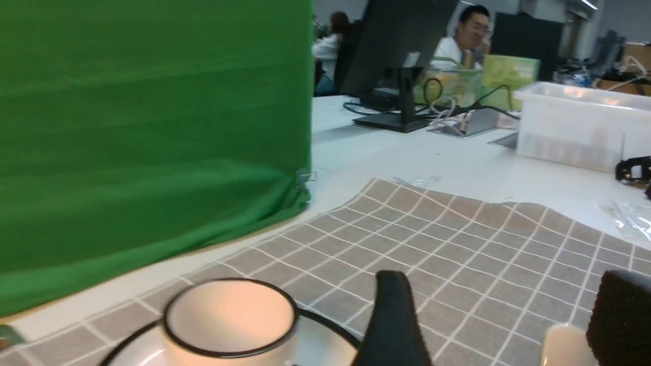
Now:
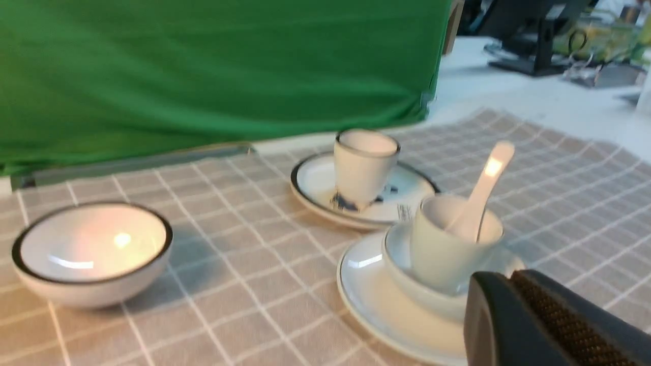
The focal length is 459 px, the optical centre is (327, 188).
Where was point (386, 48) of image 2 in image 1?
[240, 118]
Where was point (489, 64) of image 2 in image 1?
[354, 122]
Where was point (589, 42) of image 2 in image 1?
[444, 89]
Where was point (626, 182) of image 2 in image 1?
[575, 256]
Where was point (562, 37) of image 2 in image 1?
[417, 86]
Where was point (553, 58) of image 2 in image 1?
[416, 109]
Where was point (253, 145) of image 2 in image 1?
[13, 325]
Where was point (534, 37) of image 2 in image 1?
[392, 90]
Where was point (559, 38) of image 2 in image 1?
[416, 88]
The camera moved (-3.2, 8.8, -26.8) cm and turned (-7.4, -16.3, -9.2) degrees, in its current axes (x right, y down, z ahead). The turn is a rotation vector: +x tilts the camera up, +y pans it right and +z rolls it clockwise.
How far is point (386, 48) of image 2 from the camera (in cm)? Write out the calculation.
In image 1: (240, 118)
Lens distortion: small
Without the rotation = (240, 118) rotated by (7.4, 16.3, 9.2) degrees = (388, 54)
Shift in y = 54 − 48 = 6 px, too small to triangulate
Estimated depth ≈ 78.5 cm
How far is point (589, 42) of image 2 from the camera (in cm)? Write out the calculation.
In image 1: (444, 89)
Lens distortion: small
Without the rotation = (444, 89) rotated by (7.4, 16.3, 9.2) degrees = (629, 42)
Shift in x = 629 − 589 = 40 px
Pixels from centre = 629 − 327 = 302 px
Depth = (focal length × move right − pixels from centre × move ahead) / shift = (459 × (-3.2) − 302 × (-26.8)) / 40 = (-1468.8 − (-8093.6)) / 40 = 6624.8 / 40 = 165.6 cm
